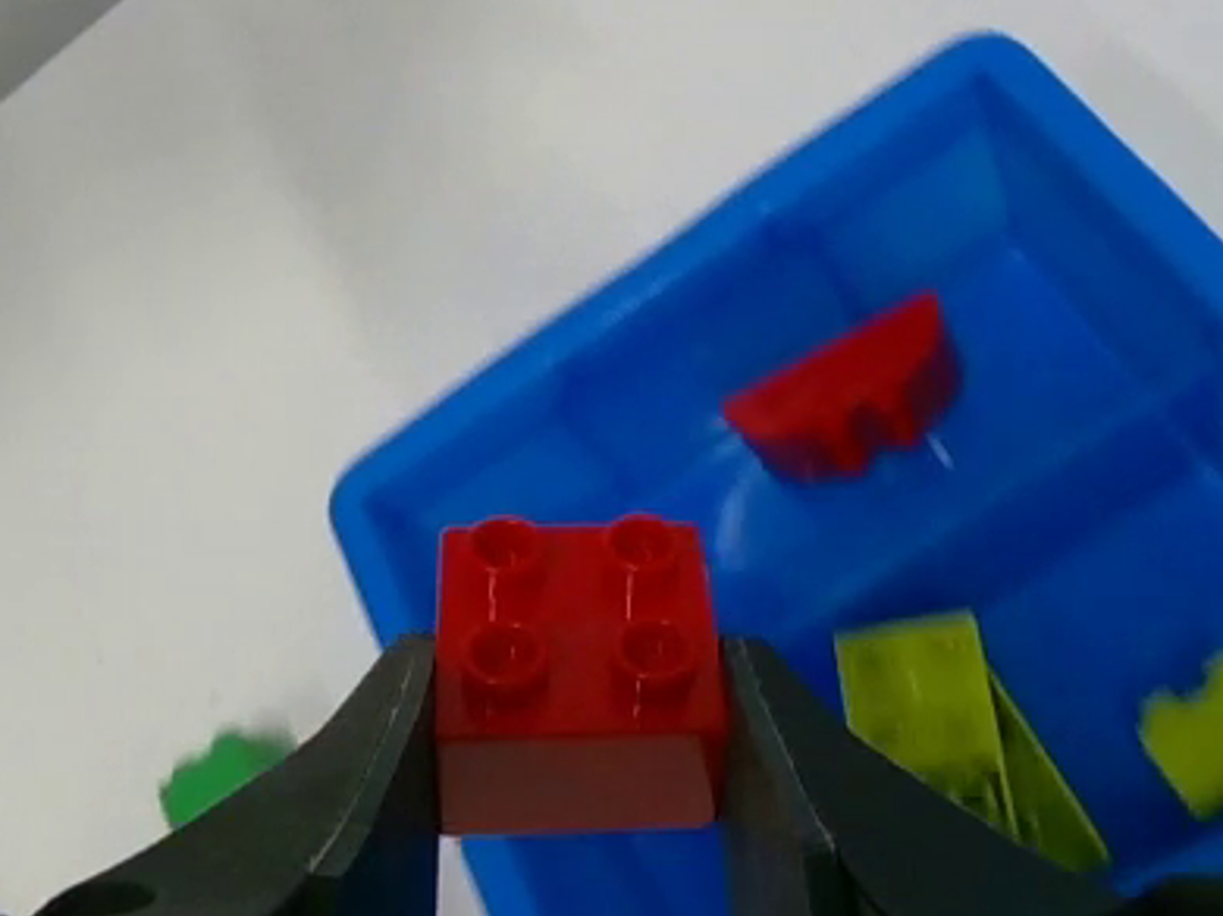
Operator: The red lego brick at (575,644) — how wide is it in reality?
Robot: roughly 3.0 centimetres
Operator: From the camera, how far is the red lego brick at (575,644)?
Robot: roughly 13.6 centimetres
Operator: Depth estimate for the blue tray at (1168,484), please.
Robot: roughly 30.4 centimetres
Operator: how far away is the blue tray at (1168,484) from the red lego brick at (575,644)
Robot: roughly 22.1 centimetres
